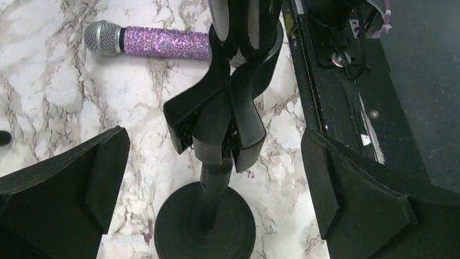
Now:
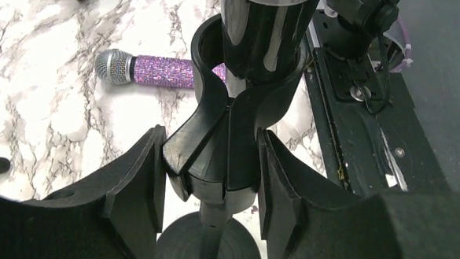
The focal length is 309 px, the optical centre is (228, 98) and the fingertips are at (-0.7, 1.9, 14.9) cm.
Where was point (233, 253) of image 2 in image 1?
[230, 217]
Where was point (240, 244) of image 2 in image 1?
[235, 209]
